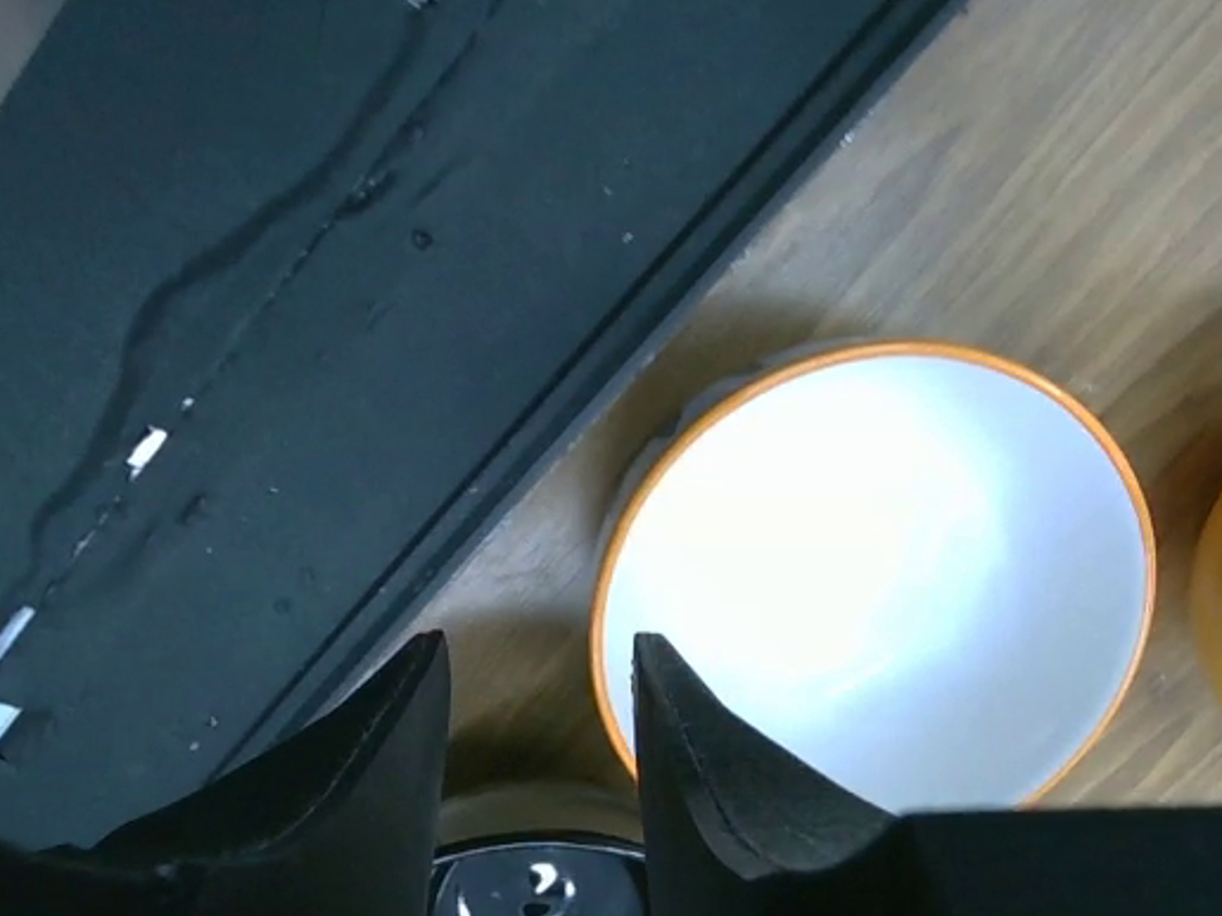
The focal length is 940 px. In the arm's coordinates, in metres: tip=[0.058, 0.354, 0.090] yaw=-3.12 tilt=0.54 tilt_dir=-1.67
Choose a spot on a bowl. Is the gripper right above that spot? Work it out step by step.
Bowl: at (888, 544)
Going straight down, the gripper lands at: (525, 506)
Offset right in the picture ≈ 0.084 m
Offset up in the picture ≈ -0.007 m
Picture right, in the arm's axes = (cos(yaw), sin(yaw)) = (cos(-3.12), sin(-3.12)) = (-1.000, -0.022)
Picture up, in the arm's axes = (-sin(yaw), cos(yaw)) = (0.022, -1.000)
Move = offset right * picture right + offset up * picture up = 0.084 * (-1.000, -0.022) + (-0.007) * (0.022, -1.000) = (-0.084, 0.005) m
Target = tip + move = (0.058, 0.354) + (-0.084, 0.005) = (-0.026, 0.359) m
Length of the move = sqrt((-0.084)^2 + 0.005^2) = 0.084 m
Lined up (within 0.02 m)? 0.084 >= 0.02, so no
